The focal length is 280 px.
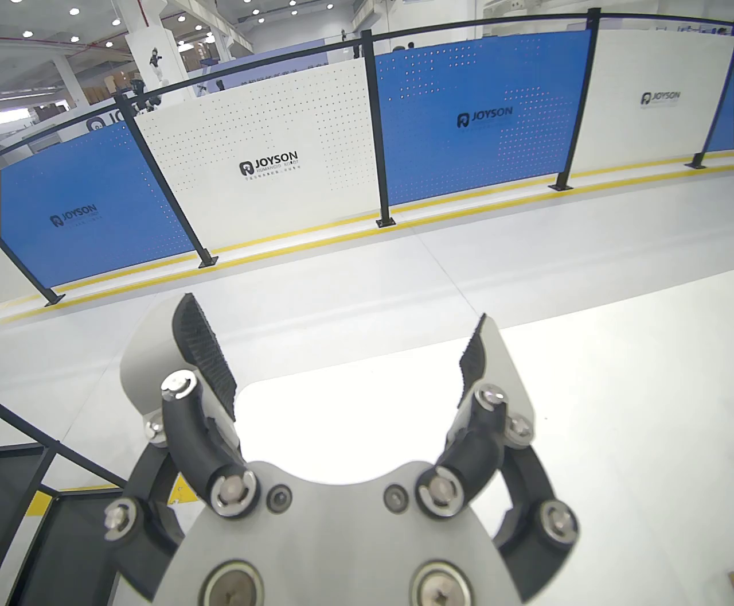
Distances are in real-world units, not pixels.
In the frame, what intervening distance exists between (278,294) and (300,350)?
501 mm

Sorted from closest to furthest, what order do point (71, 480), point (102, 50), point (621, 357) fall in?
1. point (621, 357)
2. point (71, 480)
3. point (102, 50)

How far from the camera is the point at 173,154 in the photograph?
173.1 centimetres

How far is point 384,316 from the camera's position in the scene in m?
1.433

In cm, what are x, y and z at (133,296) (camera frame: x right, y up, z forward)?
(-166.1, 7.0, 207.4)

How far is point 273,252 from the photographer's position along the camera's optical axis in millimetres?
2078

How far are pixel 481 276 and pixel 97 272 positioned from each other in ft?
9.911

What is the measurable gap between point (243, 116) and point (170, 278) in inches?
52.11

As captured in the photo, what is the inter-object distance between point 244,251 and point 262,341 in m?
0.986

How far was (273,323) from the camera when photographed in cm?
157.0

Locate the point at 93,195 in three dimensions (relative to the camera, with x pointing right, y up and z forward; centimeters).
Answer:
(-185.0, 80.1, 187.5)

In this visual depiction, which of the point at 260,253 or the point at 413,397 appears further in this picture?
the point at 260,253

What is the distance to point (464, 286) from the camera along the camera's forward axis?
1465 mm

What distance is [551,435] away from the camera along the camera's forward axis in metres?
0.321

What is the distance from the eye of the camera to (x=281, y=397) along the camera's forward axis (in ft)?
1.414

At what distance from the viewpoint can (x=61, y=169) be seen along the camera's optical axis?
174.6 centimetres

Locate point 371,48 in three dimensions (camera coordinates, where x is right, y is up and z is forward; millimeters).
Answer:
(140, 1490, 1509)

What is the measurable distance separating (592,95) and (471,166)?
951 millimetres

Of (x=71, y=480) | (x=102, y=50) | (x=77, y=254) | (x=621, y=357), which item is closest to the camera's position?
(x=621, y=357)

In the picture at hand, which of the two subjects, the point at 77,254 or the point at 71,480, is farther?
the point at 77,254

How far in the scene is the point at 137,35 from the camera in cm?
369.2

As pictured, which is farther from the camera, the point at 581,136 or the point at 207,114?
the point at 581,136

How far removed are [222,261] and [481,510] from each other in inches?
88.51
